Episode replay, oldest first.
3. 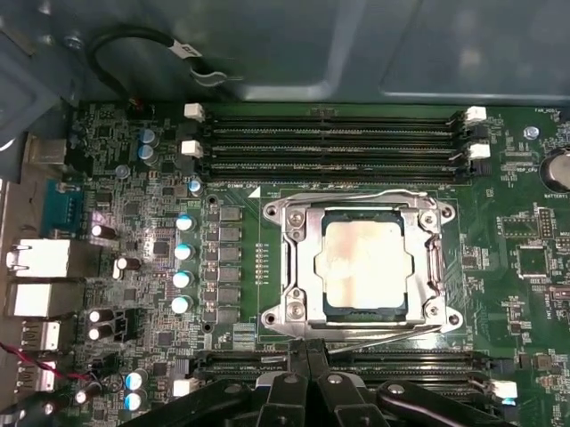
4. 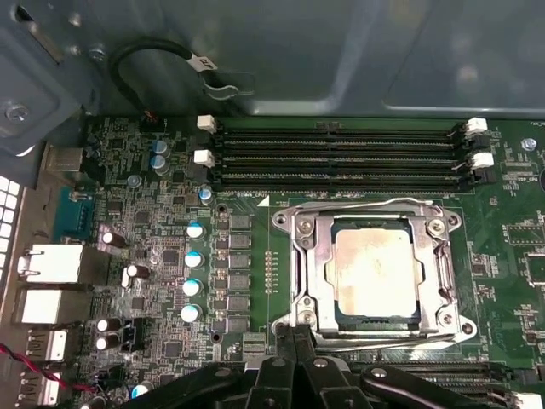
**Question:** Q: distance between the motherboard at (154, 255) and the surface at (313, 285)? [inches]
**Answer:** about 3.3 inches

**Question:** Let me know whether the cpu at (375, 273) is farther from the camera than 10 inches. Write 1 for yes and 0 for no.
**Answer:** 0

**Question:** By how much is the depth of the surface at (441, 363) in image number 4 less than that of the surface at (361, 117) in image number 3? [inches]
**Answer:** 1.2 inches

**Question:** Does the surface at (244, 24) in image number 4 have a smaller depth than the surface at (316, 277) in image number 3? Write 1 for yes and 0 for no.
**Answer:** 1

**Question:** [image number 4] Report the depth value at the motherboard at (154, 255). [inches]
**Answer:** about 7.0 inches

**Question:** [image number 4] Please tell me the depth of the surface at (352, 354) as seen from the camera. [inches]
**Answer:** about 6.5 inches

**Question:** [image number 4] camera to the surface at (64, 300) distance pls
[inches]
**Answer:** about 5.8 inches

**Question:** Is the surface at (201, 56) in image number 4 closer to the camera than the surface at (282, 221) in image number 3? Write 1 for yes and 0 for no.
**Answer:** 1

